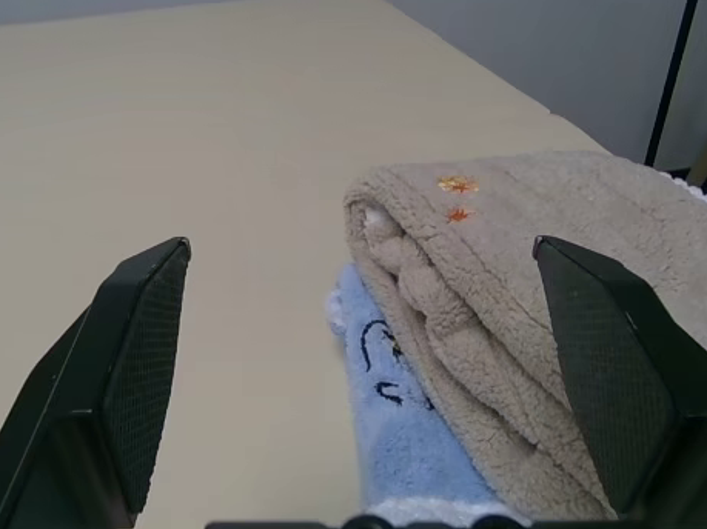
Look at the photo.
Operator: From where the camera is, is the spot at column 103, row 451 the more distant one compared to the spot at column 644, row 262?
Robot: no
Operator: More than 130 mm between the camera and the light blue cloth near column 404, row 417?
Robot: yes
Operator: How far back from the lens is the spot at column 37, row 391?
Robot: 80 mm
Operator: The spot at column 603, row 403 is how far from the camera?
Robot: 100 mm
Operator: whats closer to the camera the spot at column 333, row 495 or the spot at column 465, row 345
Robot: the spot at column 465, row 345
